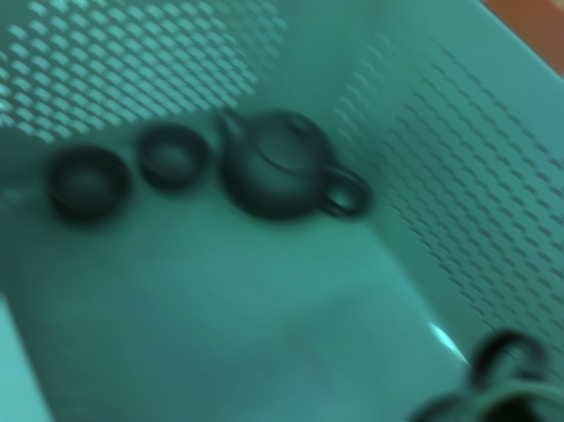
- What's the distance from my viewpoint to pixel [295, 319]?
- 346 millimeters
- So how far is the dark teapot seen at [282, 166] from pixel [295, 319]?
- 96 millimeters
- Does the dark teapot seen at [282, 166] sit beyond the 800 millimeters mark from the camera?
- nope
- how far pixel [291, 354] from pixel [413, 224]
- 116 millimeters
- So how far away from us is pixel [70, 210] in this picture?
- 332 millimeters
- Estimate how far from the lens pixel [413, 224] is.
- 368 millimeters
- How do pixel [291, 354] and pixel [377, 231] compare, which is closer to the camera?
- pixel [291, 354]
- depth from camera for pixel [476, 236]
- 329 millimeters
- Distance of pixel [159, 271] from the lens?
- 338 millimeters
